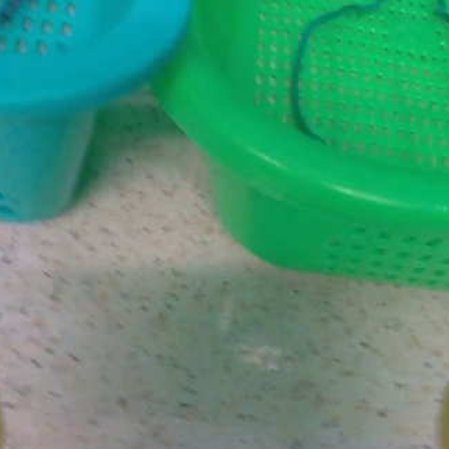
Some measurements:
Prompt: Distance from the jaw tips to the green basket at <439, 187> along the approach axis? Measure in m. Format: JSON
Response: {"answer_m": 0.035}

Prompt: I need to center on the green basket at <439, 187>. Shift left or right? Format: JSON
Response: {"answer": "right"}

